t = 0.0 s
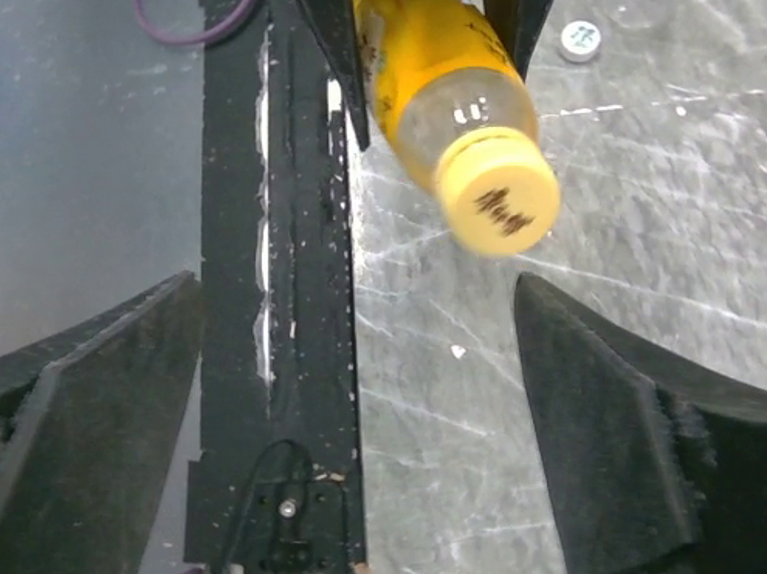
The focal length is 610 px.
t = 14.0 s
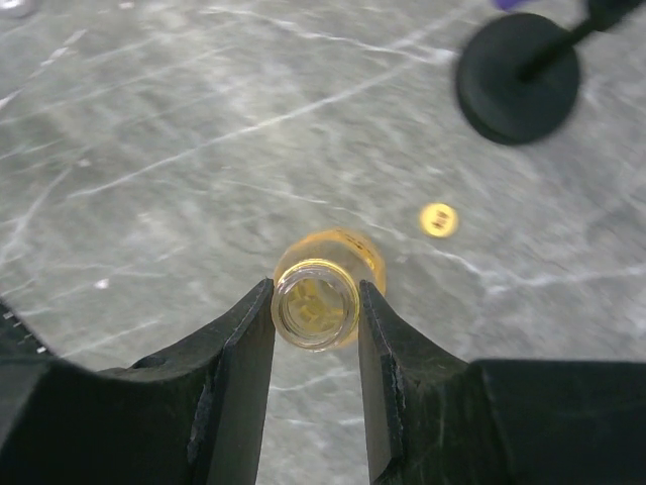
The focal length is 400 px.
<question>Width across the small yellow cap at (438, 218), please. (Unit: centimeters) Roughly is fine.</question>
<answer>About 4 centimeters.</answer>
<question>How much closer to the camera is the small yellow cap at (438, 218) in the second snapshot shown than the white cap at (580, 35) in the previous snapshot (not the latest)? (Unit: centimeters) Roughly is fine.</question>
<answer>12 centimeters.</answer>
